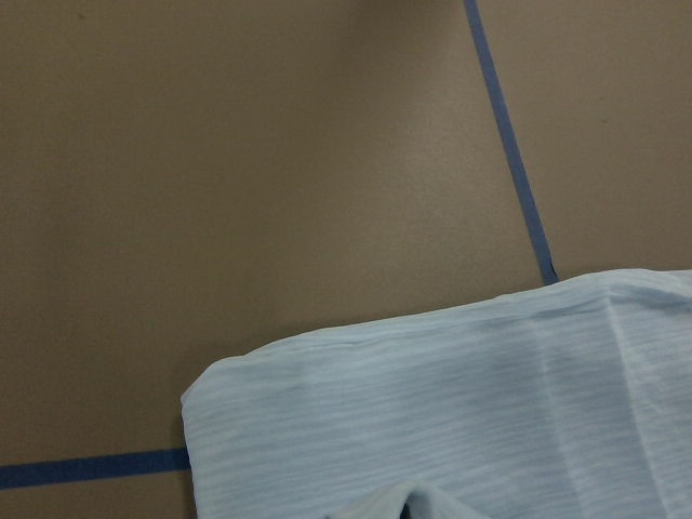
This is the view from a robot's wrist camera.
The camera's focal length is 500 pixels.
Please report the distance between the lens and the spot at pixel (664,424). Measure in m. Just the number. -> 0.265
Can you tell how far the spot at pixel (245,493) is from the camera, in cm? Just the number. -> 23.2
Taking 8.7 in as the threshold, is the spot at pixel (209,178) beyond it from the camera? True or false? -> True
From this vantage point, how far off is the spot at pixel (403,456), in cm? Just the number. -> 24.7
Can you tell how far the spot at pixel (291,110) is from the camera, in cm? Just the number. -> 32.8
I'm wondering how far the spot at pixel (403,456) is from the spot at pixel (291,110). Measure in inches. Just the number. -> 8.7
